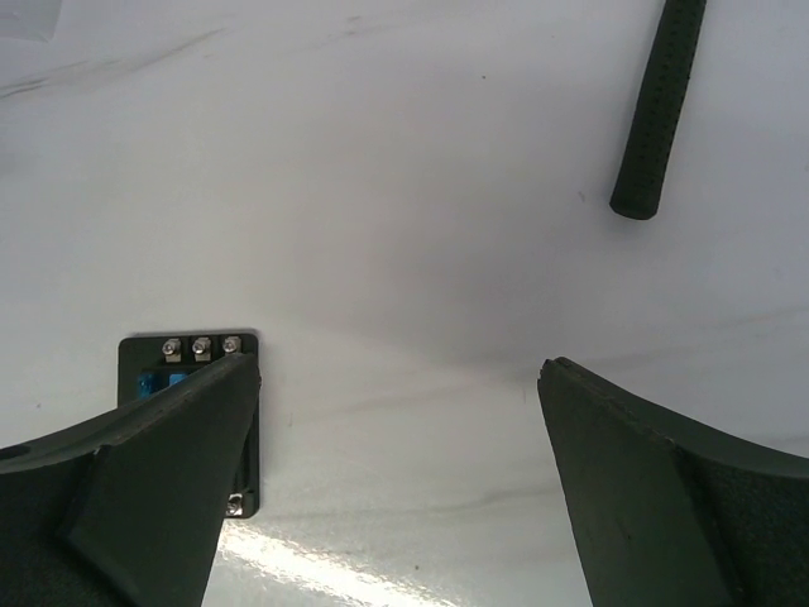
- State the distance between the gripper fingertips and the fuse box @ (190, 361). [cm] Just the number.
= 13.0
